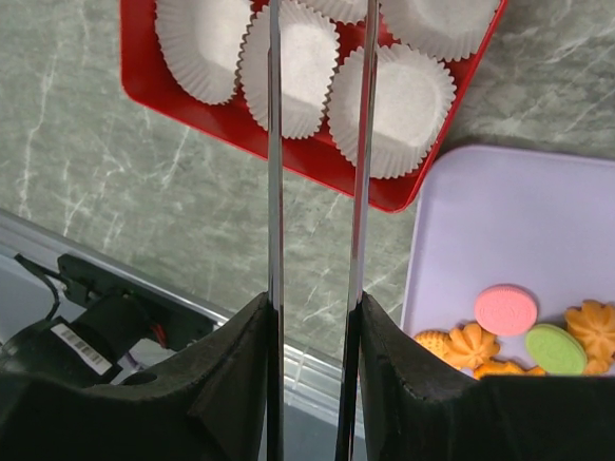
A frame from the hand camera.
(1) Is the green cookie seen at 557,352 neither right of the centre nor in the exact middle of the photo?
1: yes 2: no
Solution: 2: no
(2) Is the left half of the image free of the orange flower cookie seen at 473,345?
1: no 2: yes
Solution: 2: yes
